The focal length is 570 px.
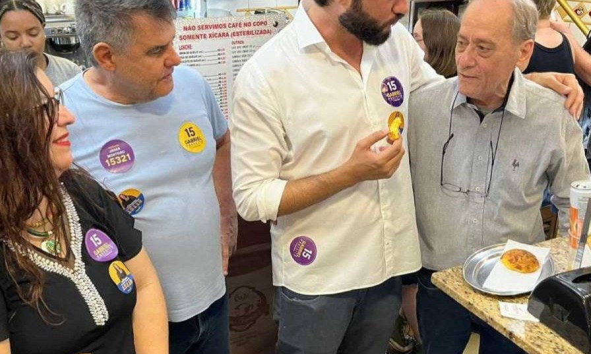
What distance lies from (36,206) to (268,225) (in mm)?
1308

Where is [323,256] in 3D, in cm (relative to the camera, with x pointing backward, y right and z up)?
(-162, 8, -23)

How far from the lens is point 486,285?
1.44m

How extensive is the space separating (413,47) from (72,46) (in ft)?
6.17

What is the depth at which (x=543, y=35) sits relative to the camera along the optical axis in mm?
2794

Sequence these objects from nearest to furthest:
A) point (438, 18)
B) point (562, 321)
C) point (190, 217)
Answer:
point (562, 321) → point (190, 217) → point (438, 18)

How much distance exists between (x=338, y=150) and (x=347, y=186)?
0.12 meters

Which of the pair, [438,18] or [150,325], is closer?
[150,325]

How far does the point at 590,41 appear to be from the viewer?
3.04m

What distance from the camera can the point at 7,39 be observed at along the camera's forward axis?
2340mm

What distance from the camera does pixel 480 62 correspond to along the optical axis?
62.9 inches

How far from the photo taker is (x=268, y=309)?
2503 mm

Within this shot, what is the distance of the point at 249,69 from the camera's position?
1568 millimetres

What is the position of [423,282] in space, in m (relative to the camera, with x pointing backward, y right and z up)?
(-1.89, 0.42, -0.35)

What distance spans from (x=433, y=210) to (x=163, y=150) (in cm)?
84

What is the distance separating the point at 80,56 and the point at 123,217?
1.94 m

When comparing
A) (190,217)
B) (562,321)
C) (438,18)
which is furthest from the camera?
(438,18)

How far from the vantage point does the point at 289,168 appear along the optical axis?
1.61 metres

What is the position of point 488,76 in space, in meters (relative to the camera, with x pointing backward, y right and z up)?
(-1.60, 0.54, 0.28)

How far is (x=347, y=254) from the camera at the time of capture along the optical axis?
5.39ft

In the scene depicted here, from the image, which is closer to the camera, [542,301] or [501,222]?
[542,301]

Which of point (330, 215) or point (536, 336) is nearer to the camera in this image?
point (536, 336)

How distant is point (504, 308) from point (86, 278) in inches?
37.3
